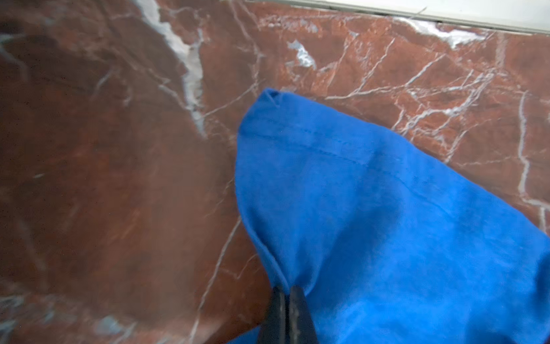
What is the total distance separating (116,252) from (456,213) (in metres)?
0.16

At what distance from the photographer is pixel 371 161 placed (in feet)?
0.34

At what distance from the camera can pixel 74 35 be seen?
3.84 inches

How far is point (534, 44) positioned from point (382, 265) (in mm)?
144

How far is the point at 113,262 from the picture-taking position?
0.321 feet

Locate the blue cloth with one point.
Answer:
(384, 232)

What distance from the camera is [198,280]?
0.10 meters

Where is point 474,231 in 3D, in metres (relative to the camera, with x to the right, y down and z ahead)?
(0.101, 0.028, 0.106)

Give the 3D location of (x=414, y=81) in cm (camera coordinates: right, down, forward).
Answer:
(7.1, -4.3, 10.9)

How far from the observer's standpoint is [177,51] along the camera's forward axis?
10.1cm

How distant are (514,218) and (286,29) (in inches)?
5.76

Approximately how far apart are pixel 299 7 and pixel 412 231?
0.369 feet

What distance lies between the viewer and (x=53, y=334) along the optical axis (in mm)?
96

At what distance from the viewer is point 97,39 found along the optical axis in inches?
3.87

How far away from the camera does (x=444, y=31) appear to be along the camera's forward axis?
0.11 meters
